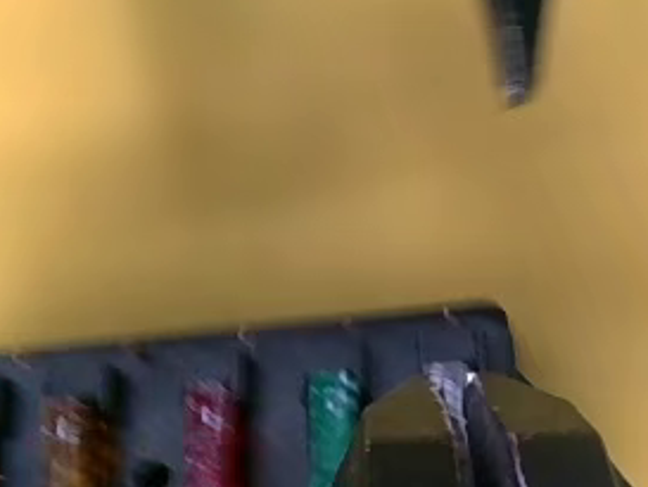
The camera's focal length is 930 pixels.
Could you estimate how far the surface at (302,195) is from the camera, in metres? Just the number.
0.152
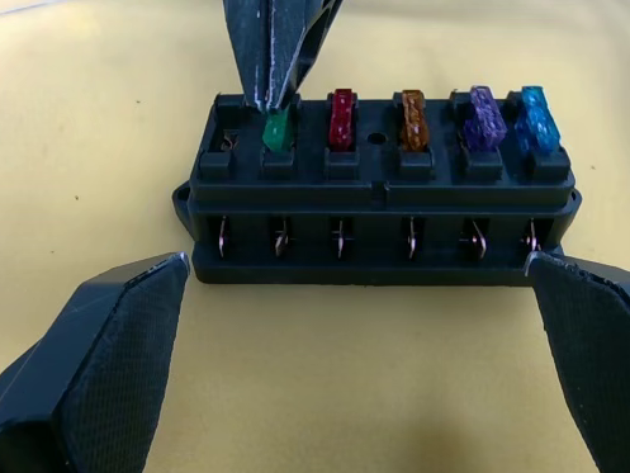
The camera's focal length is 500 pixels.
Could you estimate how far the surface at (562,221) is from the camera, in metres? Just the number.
0.121
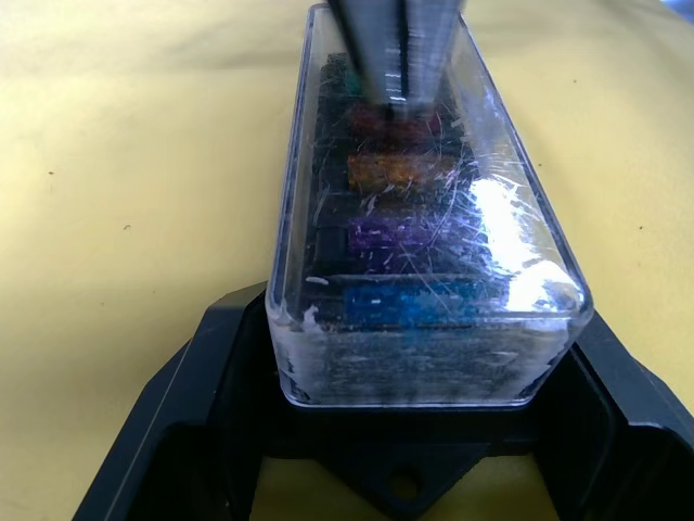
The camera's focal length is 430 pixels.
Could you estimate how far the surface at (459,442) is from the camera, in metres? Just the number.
0.071
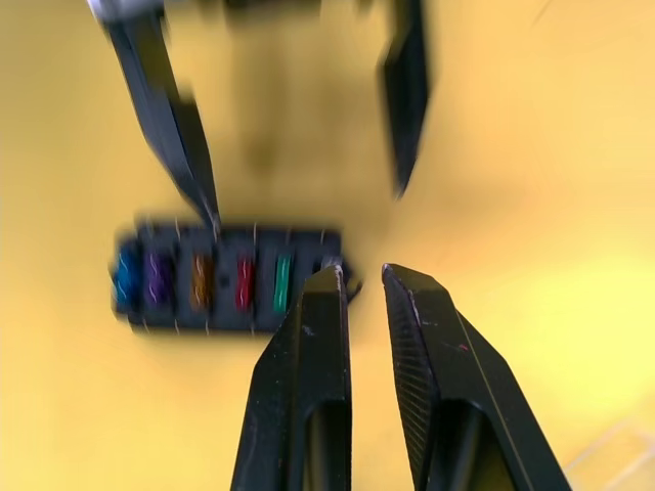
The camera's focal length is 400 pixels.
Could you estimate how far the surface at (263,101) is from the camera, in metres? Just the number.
0.198
